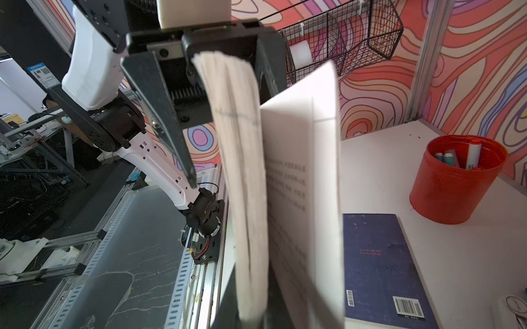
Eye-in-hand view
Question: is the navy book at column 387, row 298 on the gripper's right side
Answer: yes

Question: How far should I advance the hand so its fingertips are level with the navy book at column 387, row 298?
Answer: The remaining forward travel before the fingers are even with the navy book at column 387, row 298 is 14.2cm.

